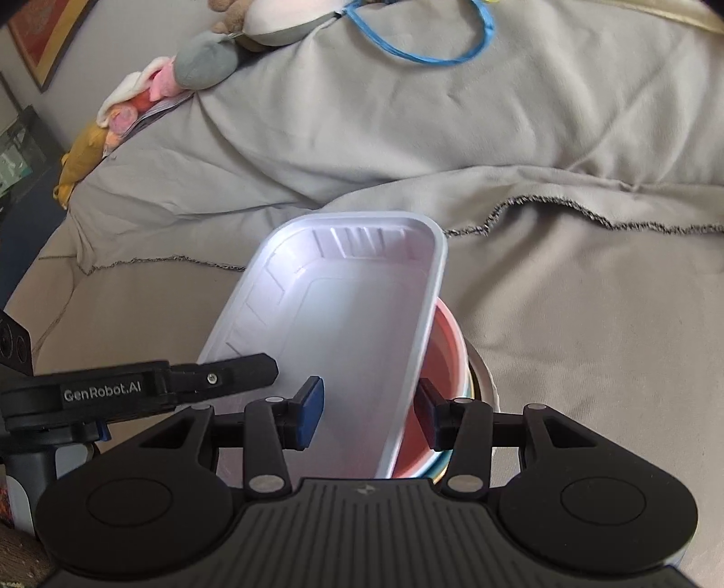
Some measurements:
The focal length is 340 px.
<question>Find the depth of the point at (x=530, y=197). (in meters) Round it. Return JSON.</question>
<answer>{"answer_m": 0.33}</answer>
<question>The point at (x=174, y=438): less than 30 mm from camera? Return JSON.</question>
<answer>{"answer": false}</answer>
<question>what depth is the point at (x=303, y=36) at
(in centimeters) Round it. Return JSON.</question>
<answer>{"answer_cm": 34}</answer>
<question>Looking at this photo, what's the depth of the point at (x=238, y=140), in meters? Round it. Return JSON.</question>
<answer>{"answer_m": 0.47}</answer>
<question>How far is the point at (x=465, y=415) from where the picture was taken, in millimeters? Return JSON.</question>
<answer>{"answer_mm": 86}</answer>
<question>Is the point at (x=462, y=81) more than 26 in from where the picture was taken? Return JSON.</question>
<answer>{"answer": false}</answer>
